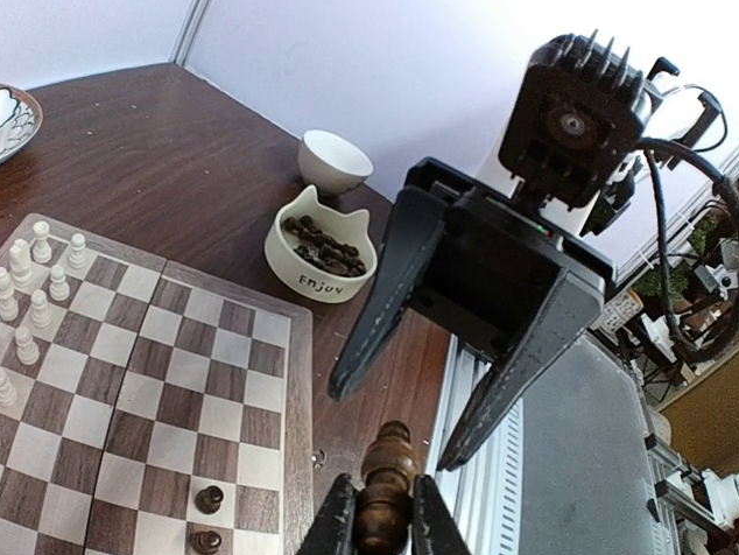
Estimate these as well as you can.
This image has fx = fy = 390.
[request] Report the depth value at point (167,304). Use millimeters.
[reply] 282 millimeters
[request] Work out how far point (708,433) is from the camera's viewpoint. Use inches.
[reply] 72.4 inches
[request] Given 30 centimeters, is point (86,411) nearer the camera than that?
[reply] yes
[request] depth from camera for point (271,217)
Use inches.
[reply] 18.7 inches
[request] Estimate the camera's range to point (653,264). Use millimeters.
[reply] 633 millimeters
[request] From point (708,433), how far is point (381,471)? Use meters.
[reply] 3.066 meters
